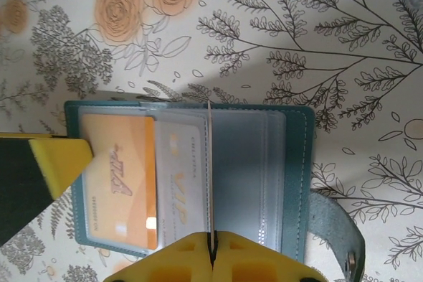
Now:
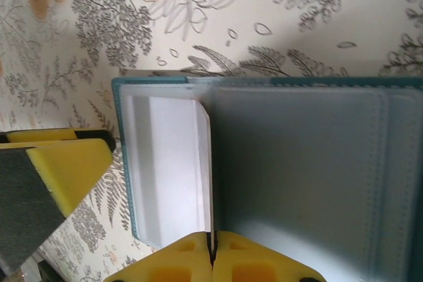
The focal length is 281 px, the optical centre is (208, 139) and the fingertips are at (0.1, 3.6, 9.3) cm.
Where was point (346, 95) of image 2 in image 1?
[247, 115]
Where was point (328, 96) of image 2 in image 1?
[237, 115]
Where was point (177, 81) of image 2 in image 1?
[131, 104]
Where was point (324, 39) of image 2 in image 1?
[234, 82]
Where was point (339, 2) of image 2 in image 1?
[241, 62]
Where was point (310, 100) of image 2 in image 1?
[227, 117]
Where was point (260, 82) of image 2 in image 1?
[196, 106]
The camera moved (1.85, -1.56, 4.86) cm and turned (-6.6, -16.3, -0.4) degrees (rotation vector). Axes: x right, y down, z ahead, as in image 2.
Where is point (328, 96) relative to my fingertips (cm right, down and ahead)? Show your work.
Same point in image 1: (237, 115)
Lens distortion: small
Corrected for the turn = (237, 115) rotated by (6.6, 16.3, 0.4) degrees = (324, 79)
Disparity in y = 79 - 96 = -17 px
Pixels from centre = 79 - 139 = -60 px
Depth = (focal length * move down - pixels from centre * move ahead) / disparity = (281 * (-1.56) - (-60) * 4.86) / (-17) = (-438.36 - (-291.6)) / (-17) = -146.76 / (-17) = 8.6 cm
Right of the camera = (x - centre x) * depth / focal length = (328 - 208) * 8.6 / 281 = 3.7 cm
Down from the camera = (y - centre y) * depth / focal length = (96 - 139) * 8.6 / 281 = -1.3 cm
Offset = (right, down, depth) - fingertips = (3.7, -1.3, 8.6) - (0.1, 3.6, 9.3) = (3.6, -4.9, -0.7) cm
Between the fingers? no
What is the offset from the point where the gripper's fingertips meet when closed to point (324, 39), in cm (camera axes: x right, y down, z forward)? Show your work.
Same point in image 1: (234, 82)
Lens distortion: small
Corrected for the turn = (234, 82) rotated by (6.6, 16.3, 0.4) degrees = (322, 42)
Disparity in y = 42 - 39 = 3 px, too small to triangulate
Depth by eye: about 8.6 cm
Right of the camera = (x - centre x) * depth / focal length = (324 - 208) * 8.6 / 281 = 3.6 cm
Down from the camera = (y - centre y) * depth / focal length = (39 - 139) * 8.6 / 281 = -3.1 cm
Offset = (right, down, depth) - fingertips = (3.6, -3.1, 8.6) - (0.1, 3.6, 9.3) = (3.5, -6.7, -0.7) cm
Between the fingers? no
